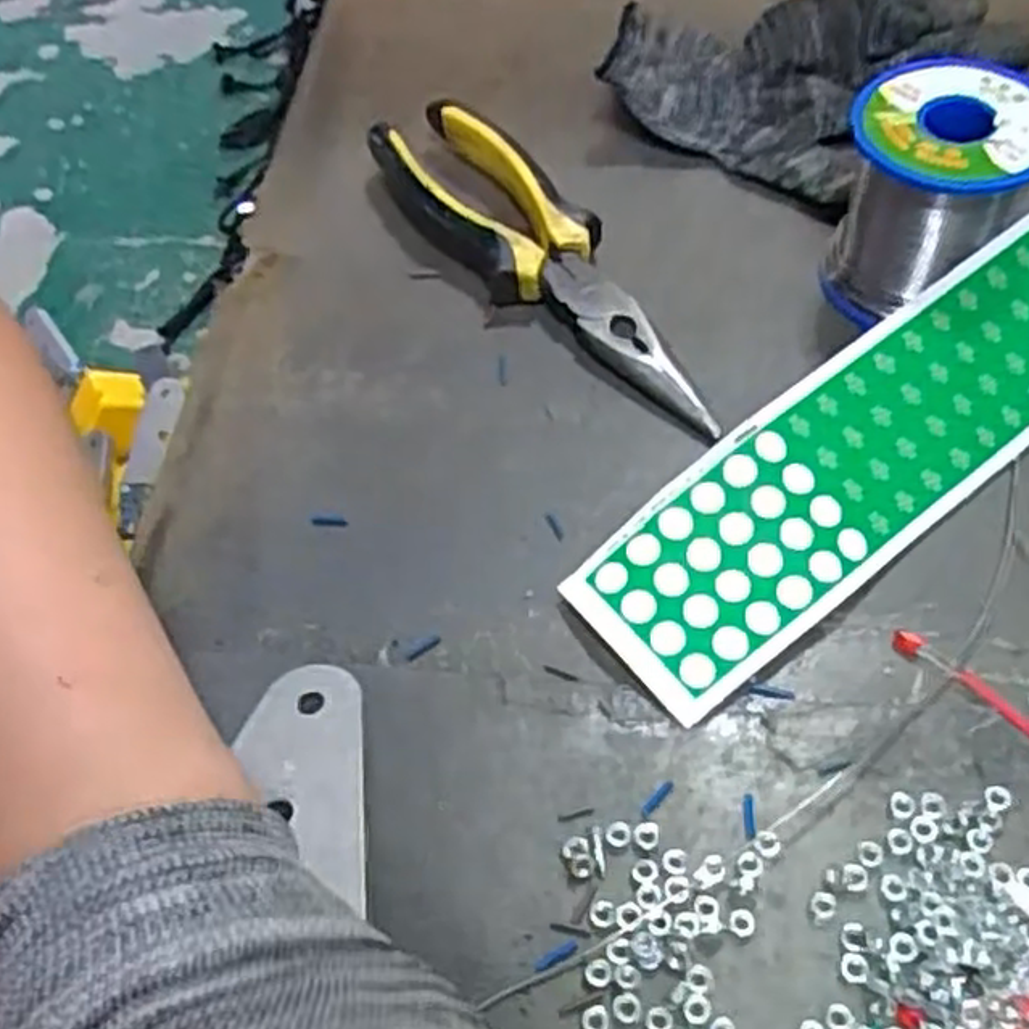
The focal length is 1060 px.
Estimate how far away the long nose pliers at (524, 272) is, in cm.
39.3
